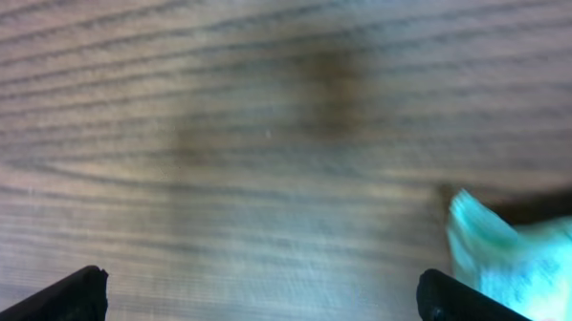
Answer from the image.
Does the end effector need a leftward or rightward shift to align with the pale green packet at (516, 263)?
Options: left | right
right
